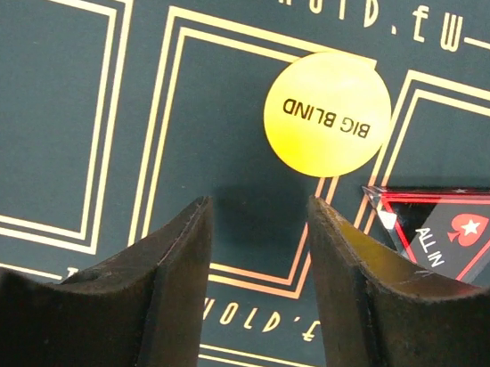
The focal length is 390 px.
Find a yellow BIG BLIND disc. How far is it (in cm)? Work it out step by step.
Position in the image: (327, 108)
Endpoints: (264, 114), (390, 114)
Size in pixels = 390 − 264 = 126 px
Real size ≈ 4.8 cm
Depth = focal length × real size ÷ size in pixels = 390 × 4.8 ÷ 126 = 14.9 cm
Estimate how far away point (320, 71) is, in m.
0.143
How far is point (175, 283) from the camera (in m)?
0.084
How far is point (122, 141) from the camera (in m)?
0.153
